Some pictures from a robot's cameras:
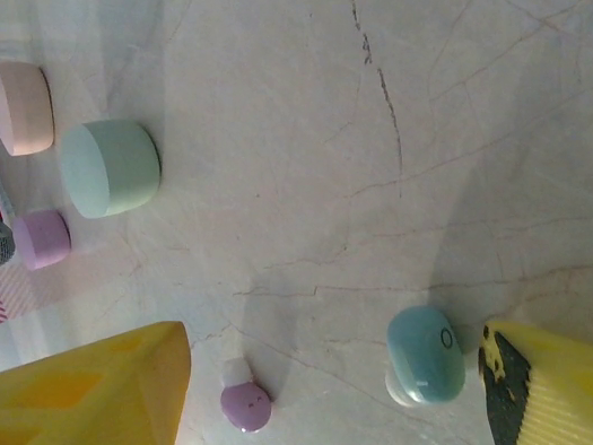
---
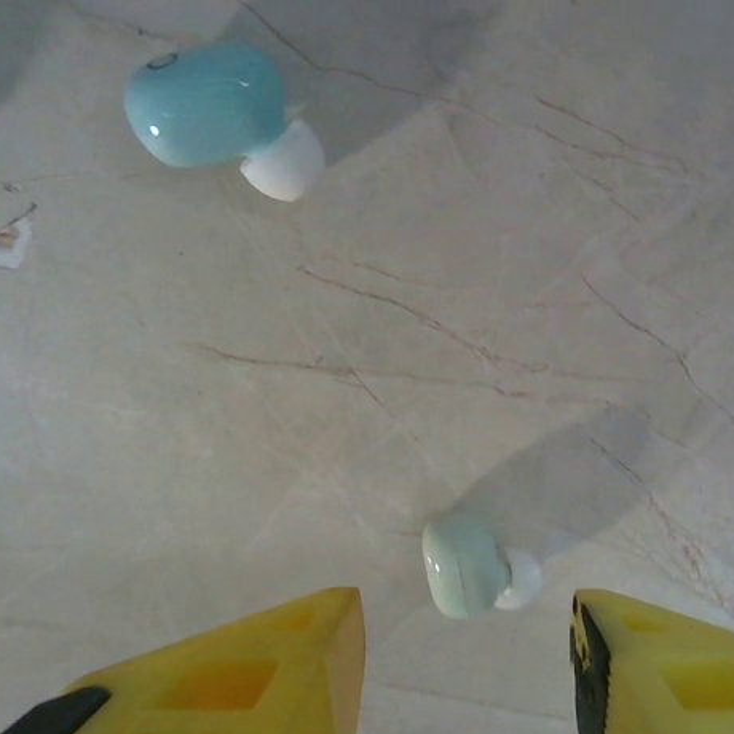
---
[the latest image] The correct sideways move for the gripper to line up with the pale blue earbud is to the left.
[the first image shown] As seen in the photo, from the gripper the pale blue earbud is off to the right.
